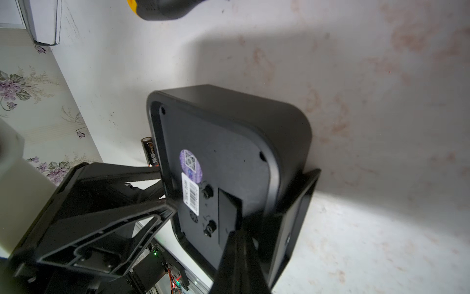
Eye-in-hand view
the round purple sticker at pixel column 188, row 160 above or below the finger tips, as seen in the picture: above
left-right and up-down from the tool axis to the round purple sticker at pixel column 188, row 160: 31 millimetres to the left, 34 millimetres up
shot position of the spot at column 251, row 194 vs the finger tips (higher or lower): higher
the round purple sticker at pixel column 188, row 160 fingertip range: 52 millimetres
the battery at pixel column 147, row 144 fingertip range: 169 millimetres
